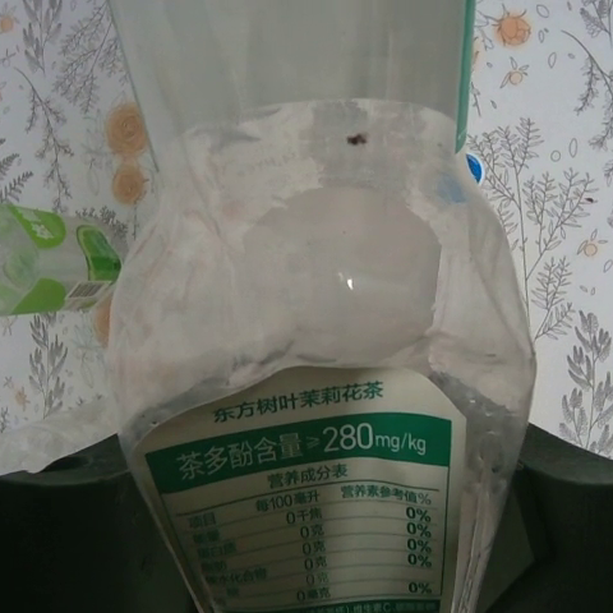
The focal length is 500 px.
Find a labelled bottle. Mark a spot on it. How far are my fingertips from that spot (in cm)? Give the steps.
Where the fingertips would meet: pixel (337, 370), depth ≈ 14.9 cm
Labelled bottle: pixel (4, 258), depth ≈ 26.9 cm
Ahead = object depth − fingertip depth = 26.9 − 14.9 = 12.0 cm
Right of the fingertips ≈ -18.0 cm
Down from the fingertips ≈ -4.5 cm
Straight-line distance = √(ahead² + right² + down²) = √(12.0² + (-18.0)² + (-4.5)²) = 22.1 cm
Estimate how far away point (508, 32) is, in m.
0.314
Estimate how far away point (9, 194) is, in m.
0.402
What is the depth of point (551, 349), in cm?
32.0
